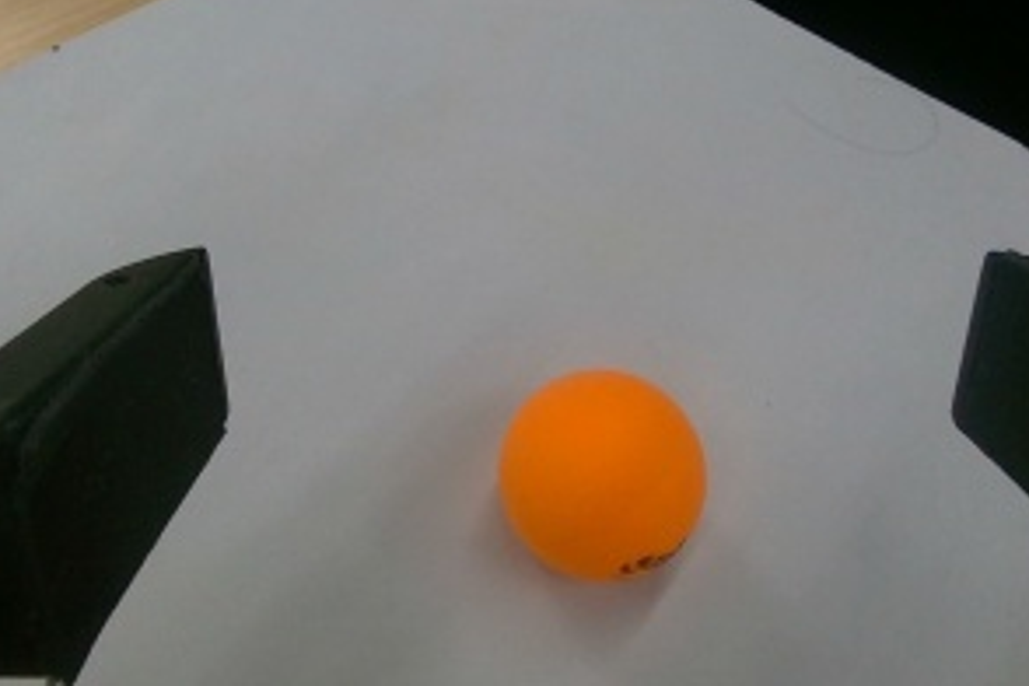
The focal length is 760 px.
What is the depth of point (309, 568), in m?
0.151
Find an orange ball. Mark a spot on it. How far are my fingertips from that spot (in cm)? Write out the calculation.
Where the fingertips would meet: at (575, 279), depth ~ 11.2 cm
Orange ball: at (603, 449), depth ~ 13.6 cm
Forward = object depth - fingertip depth = 13.6 - 11.2 = 2.4 cm
Right of the fingertips ~ 0.7 cm
Down from the fingertips ~ 3.1 cm
Total distance = sqrt(forward**2 + right**2 + down**2) = sqrt(2.4**2 + 0.7**2 + 3.1**2) = 4.0 cm
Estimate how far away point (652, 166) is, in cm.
23.0
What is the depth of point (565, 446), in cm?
13.8
